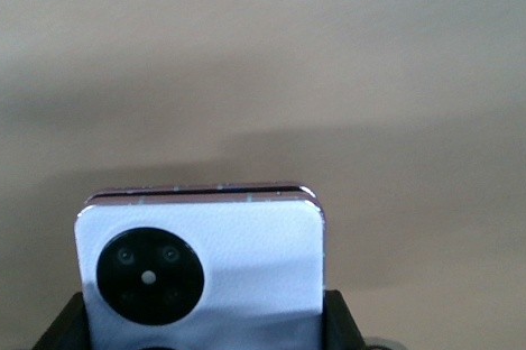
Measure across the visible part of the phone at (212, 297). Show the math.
Actual span ≈ 6.9 cm
Endpoints: (84, 297), (322, 297)
Apparent span = 322 - 84 = 238 px
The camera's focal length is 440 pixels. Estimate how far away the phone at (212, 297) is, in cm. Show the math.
Depth = focal length × actual span / apparent span = 440 × 6.9 / 238 = 12.8 cm
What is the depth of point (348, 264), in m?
0.219
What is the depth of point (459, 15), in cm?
18.5
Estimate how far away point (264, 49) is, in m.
0.189
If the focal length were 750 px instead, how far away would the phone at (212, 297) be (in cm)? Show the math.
Depth = focal length × actual span / apparent span = 750 × 6.9 / 238 = 21.7 cm
